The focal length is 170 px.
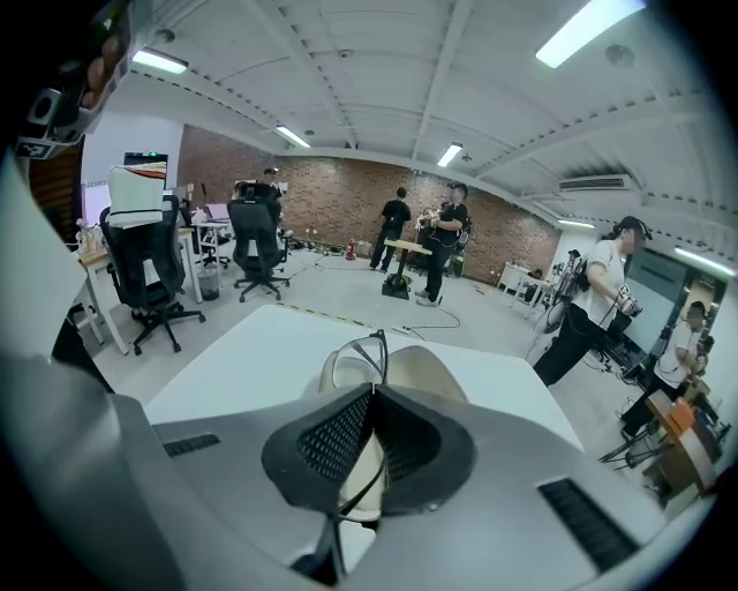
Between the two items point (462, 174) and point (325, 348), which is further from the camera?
point (462, 174)

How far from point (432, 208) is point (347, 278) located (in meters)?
2.87

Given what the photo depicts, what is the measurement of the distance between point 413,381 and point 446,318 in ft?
7.01

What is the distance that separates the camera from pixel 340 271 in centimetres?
296.0

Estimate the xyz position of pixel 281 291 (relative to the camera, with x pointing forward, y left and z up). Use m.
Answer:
(1.974, 1.079, 0.102)

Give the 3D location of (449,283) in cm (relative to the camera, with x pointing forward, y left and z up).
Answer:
(355.9, -164.8, 35.4)

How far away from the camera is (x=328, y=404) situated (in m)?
0.08

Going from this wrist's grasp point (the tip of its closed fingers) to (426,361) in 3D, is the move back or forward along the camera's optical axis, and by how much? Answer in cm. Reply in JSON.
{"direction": "forward", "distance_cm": 9.9}

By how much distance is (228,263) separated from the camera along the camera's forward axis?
7.880 ft

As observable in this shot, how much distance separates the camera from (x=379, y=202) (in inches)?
156.08

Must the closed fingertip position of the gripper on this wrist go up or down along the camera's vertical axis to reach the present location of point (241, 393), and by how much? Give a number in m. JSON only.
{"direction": "down", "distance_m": 0.054}

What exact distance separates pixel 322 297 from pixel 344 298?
0.867 feet

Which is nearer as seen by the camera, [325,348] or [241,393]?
[241,393]

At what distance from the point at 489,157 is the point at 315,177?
4038mm

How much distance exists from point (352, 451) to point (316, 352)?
184mm

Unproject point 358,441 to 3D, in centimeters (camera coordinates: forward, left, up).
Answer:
(8.6, 0.8, -8.3)

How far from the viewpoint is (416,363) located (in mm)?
212

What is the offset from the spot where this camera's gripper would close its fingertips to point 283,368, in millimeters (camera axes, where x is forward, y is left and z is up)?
(102, 110, -38)

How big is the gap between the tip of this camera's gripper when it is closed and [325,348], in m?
0.17

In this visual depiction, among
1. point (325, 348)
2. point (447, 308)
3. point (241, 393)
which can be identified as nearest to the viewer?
point (241, 393)

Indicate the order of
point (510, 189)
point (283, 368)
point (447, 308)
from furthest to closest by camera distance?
point (510, 189) > point (447, 308) > point (283, 368)

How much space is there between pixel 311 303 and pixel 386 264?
189.2 centimetres

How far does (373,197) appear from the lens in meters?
3.95

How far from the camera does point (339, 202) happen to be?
13.317 ft

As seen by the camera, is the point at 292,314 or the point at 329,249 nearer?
the point at 292,314

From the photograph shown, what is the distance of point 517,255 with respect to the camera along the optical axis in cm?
381.2

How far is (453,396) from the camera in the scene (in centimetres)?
16.1
